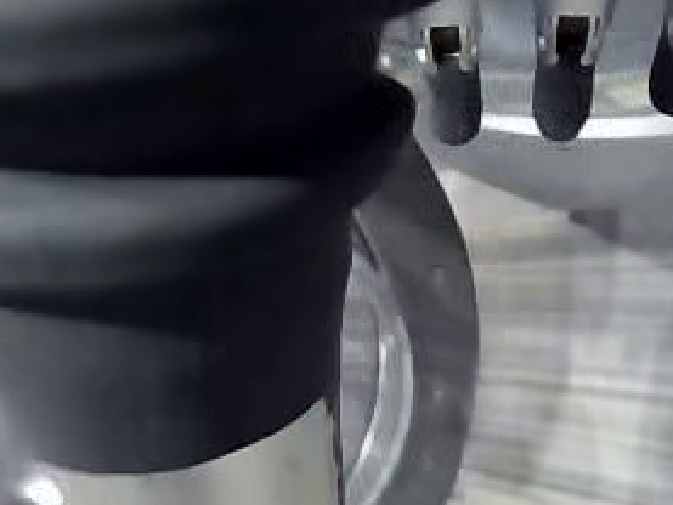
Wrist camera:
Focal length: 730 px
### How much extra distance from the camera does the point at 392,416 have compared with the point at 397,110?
17.5 inches

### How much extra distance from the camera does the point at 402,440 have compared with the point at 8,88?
18.1 inches

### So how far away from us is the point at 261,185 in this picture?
2.1 inches

